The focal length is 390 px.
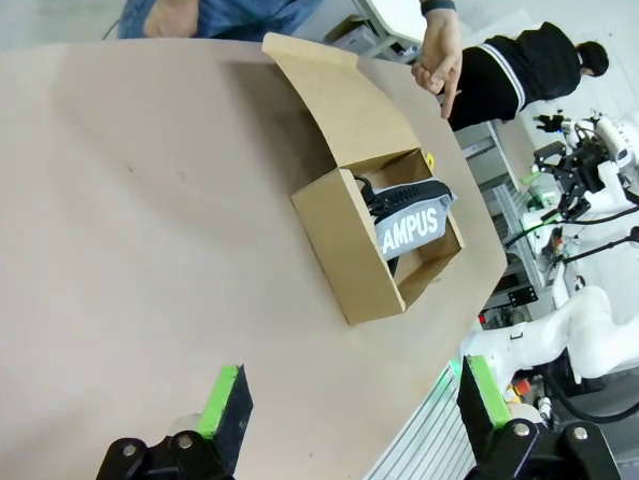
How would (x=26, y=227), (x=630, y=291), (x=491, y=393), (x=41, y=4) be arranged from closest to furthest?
(x=491, y=393), (x=26, y=227), (x=41, y=4), (x=630, y=291)

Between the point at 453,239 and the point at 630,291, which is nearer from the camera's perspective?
the point at 453,239

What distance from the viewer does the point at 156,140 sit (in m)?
0.375

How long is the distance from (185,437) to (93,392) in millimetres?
231

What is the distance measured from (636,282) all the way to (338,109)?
354.7cm

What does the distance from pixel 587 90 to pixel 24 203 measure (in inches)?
137.85

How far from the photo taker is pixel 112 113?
0.345 metres

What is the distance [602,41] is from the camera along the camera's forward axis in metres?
2.243

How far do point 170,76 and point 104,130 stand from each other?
0.388 ft

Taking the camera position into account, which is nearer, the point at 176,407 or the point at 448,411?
the point at 176,407

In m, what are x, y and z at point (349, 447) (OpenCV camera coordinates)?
(0.035, 0.249, 0.424)

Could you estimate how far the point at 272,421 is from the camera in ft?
1.211

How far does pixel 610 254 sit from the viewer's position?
8.936ft

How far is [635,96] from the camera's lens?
7.349 feet

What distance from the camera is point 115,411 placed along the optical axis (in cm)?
26.8

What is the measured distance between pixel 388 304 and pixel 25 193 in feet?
1.291

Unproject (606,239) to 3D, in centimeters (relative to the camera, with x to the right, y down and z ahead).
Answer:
(224.0, -2.1, 248.1)

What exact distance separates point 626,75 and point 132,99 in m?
3.441

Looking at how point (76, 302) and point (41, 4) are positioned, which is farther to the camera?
point (41, 4)

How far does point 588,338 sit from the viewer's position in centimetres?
66.2

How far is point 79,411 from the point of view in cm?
24.7

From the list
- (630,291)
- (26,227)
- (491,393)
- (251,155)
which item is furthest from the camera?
(630,291)

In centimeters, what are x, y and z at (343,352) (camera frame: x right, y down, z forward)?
(3.0, 13.9, 46.8)
